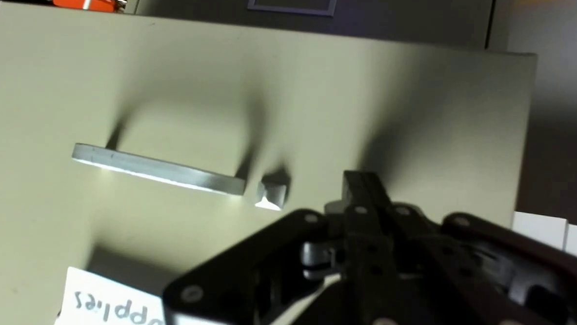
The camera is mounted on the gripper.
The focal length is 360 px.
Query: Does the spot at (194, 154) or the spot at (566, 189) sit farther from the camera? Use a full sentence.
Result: From the camera's viewpoint, the farther of the spot at (194, 154) and the spot at (566, 189) is the spot at (566, 189).
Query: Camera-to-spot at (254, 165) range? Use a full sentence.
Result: From where the picture was taken, the spot at (254, 165) is about 218 millimetres away.
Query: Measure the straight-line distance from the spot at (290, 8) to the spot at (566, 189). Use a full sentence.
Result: The actual distance between the spot at (290, 8) and the spot at (566, 189) is close to 769 millimetres.
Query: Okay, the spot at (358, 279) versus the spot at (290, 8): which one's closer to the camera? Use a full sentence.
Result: Between the spot at (358, 279) and the spot at (290, 8), the one more in the foreground is the spot at (358, 279).
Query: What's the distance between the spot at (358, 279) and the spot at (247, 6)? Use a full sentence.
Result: Between the spot at (358, 279) and the spot at (247, 6), the distance is 341 millimetres.
